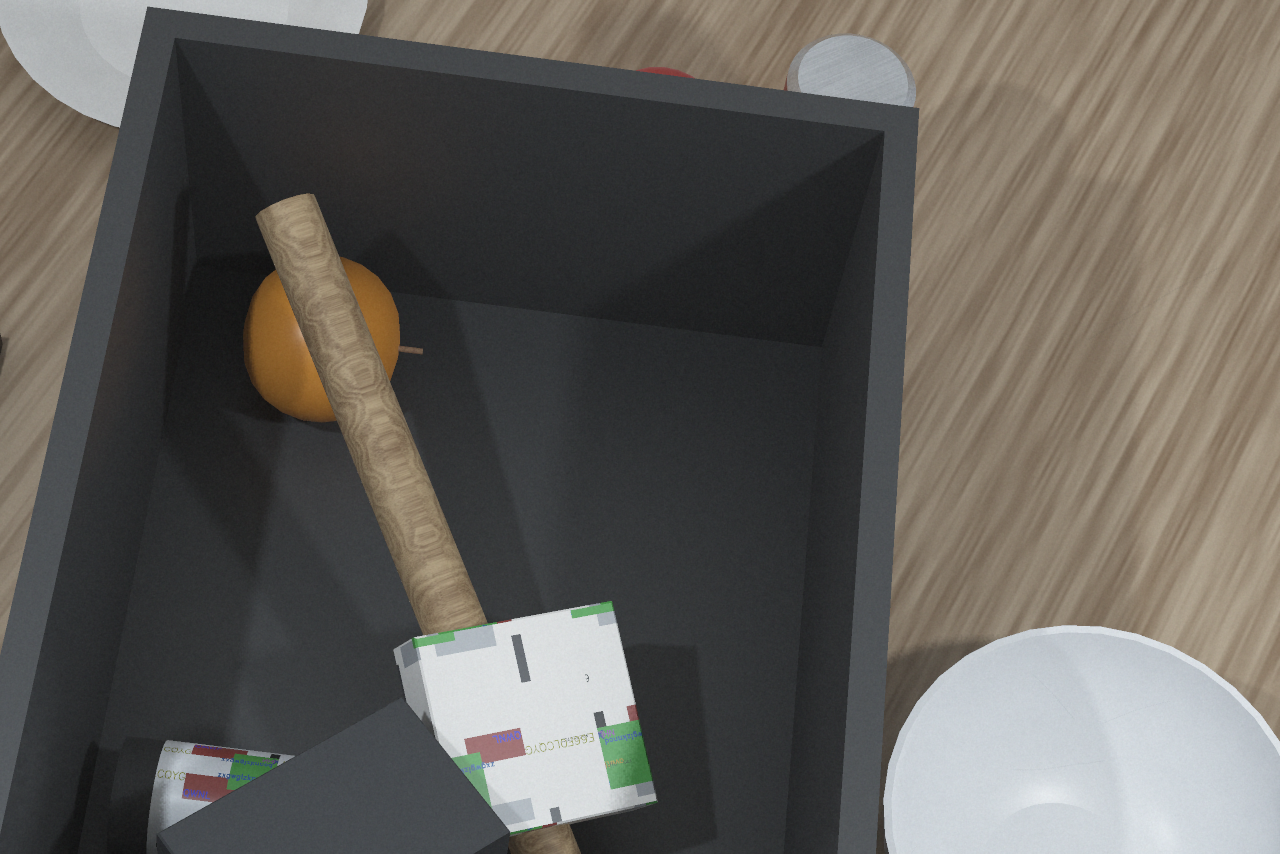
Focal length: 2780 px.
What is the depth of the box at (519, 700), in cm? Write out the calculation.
Actual span ≈ 7.9 cm
Opposite edges: (502, 621), (547, 827)
Span in the image = sqrt((547 - 502)^2 + (827 - 621)^2) = 211 px
Depth = focal length * actual span / span in the image = 2780 * 7.9 / 211 = 104.1 cm
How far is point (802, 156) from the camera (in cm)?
109.0
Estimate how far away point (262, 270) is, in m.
1.20
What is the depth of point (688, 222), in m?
1.14
